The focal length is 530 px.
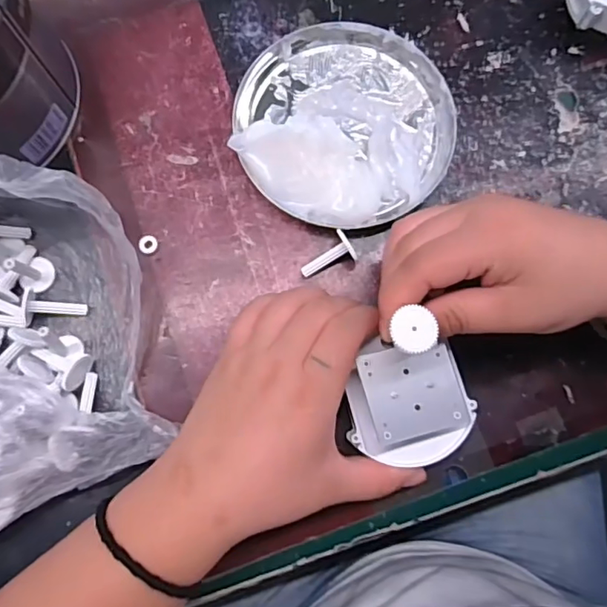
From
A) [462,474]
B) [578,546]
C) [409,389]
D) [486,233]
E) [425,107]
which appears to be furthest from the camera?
[578,546]

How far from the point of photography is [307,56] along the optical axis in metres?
0.32

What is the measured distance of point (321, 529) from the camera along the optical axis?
11.12 inches

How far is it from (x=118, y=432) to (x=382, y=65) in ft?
0.86

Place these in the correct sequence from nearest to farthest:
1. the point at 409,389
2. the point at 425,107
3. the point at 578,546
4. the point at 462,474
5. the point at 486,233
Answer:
the point at 486,233 → the point at 409,389 → the point at 462,474 → the point at 425,107 → the point at 578,546

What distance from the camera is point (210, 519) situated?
227 millimetres

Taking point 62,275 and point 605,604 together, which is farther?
point 605,604

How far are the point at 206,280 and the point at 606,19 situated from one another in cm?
28.2

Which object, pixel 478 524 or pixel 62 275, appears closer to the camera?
pixel 62 275

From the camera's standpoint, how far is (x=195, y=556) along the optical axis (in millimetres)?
227

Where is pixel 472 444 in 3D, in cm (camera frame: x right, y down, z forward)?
(9.1, 7.5, 29.0)

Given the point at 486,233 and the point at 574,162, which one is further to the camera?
the point at 574,162

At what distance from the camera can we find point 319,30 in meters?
0.32

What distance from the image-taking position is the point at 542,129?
1.051ft

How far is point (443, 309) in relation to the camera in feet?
0.78

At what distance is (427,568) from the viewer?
0.38 metres

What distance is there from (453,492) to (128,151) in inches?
10.46

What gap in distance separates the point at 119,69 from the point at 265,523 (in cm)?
27.2

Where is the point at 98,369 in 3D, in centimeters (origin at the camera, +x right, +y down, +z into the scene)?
(-11.2, 3.5, 28.8)

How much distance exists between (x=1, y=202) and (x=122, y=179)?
0.07 metres

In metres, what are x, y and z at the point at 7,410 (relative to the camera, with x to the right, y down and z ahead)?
(-0.143, 0.051, 0.258)

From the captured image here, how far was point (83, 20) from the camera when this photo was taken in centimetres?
32.0

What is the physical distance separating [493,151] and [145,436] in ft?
0.84
